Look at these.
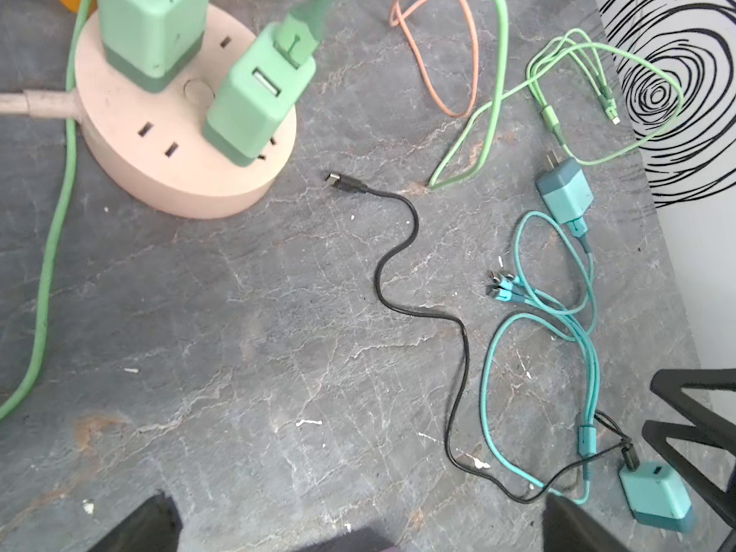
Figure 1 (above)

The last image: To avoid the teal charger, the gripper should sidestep left.
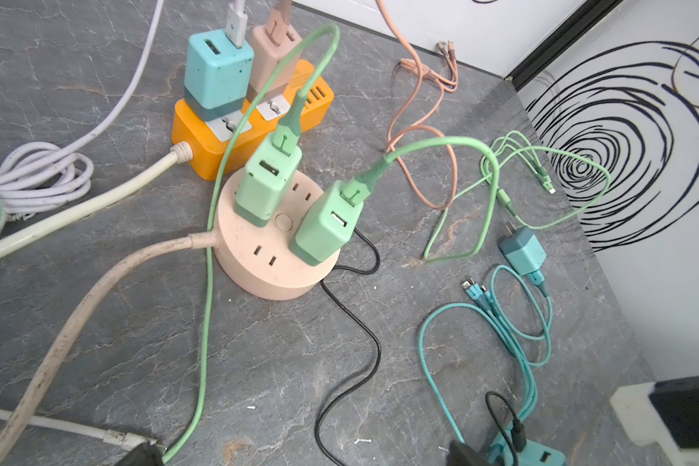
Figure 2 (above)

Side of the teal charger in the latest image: left.
